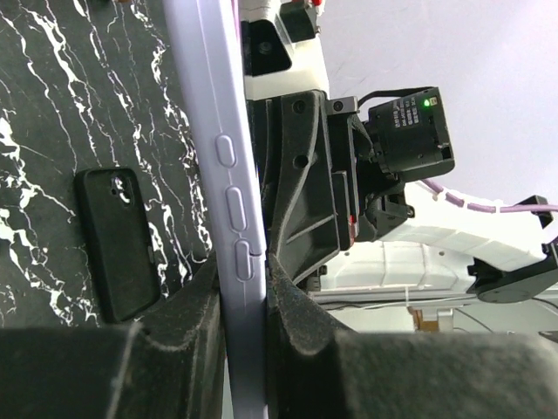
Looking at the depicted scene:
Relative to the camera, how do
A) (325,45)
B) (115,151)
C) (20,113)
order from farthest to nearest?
1. (325,45)
2. (115,151)
3. (20,113)

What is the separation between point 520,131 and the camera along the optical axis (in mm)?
672

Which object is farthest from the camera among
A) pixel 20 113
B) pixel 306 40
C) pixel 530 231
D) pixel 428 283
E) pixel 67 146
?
pixel 428 283

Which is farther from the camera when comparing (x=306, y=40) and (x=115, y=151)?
(x=115, y=151)

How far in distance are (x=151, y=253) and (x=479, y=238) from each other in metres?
0.35

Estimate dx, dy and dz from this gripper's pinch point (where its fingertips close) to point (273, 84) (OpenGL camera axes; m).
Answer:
(0.010, 0.097, -0.088)

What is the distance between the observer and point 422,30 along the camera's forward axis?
2.095 feet

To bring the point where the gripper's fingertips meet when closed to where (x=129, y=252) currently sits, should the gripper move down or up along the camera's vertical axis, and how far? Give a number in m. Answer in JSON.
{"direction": "down", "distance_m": 0.025}

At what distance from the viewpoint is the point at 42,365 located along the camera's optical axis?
3.0 centimetres

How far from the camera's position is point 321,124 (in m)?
0.22

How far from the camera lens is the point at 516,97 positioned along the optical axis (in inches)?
25.61

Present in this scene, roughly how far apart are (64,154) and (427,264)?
438 millimetres

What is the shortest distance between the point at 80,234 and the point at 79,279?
0.133 feet

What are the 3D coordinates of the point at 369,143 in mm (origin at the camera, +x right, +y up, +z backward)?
(67, 49, -288)

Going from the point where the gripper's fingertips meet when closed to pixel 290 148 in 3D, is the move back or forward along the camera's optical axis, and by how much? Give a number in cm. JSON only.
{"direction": "forward", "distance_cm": 6.7}

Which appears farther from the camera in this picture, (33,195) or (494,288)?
(494,288)

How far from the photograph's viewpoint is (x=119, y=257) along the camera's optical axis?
36.3 centimetres

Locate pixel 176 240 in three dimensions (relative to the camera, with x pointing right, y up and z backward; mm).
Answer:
(-130, -39, -466)

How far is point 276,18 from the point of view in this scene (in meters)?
0.21

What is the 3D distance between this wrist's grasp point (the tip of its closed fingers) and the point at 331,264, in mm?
384

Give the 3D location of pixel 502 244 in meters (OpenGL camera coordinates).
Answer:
(0.234, -0.037, -0.412)

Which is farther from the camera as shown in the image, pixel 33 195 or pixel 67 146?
pixel 67 146

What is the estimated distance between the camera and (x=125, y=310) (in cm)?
36.2

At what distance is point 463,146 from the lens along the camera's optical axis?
2.296ft

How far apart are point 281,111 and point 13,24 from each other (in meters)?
0.24

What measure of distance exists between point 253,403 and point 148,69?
45.0cm

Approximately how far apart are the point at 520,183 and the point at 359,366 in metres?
0.80
